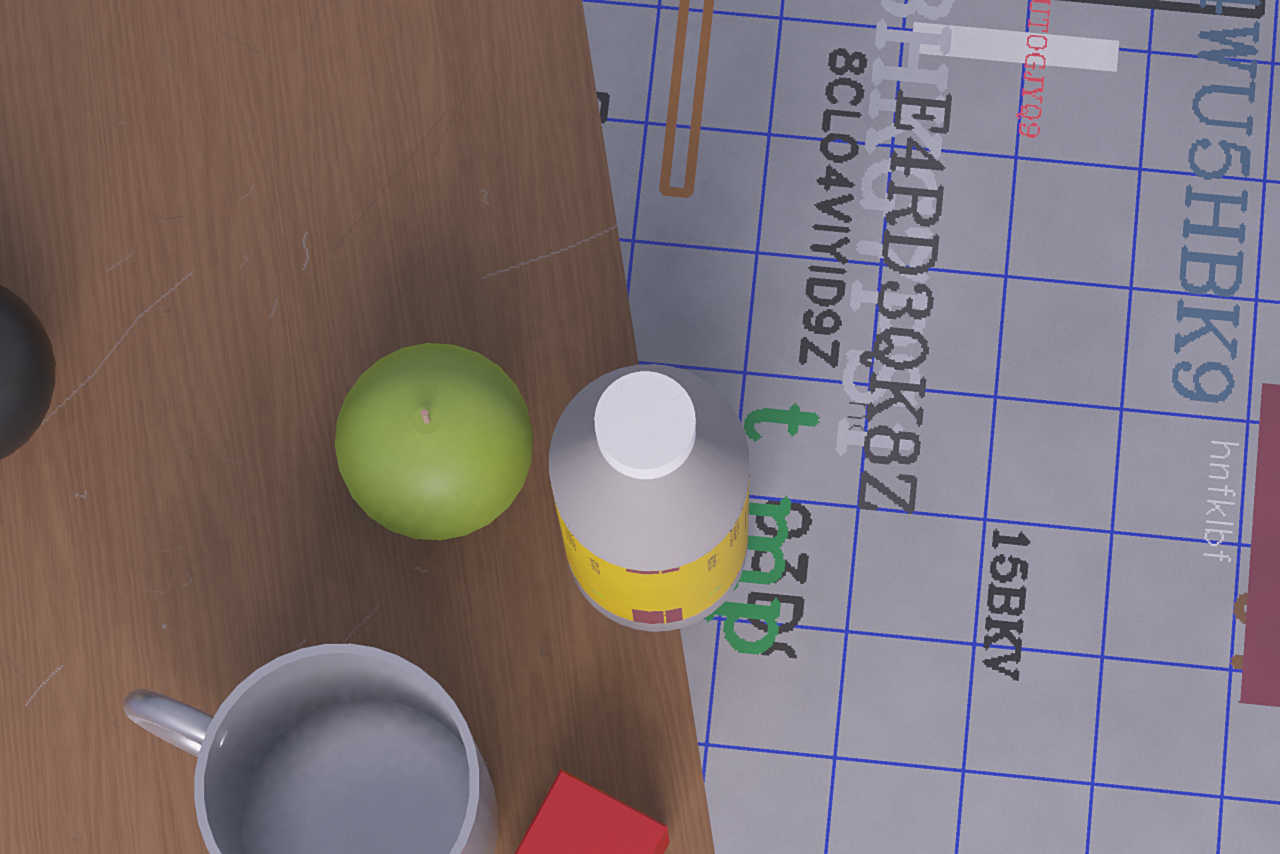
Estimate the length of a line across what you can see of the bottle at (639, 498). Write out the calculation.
True size ≈ 6.0 cm
Edges: (554, 498), (748, 498)
Size in the image = 748 - 554 = 194 px
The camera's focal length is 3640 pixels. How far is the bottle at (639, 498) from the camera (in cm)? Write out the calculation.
Depth = focal length · true size / size in the image = 3640 · 6.0 / 194 = 112.6 cm
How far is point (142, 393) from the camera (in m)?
1.27
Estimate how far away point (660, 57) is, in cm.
129.6
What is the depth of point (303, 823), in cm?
123.1
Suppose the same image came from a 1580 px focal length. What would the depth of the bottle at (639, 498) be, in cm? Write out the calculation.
Depth = focal length · true size / size in the image = 1580 · 6.0 / 194 = 48.9 cm
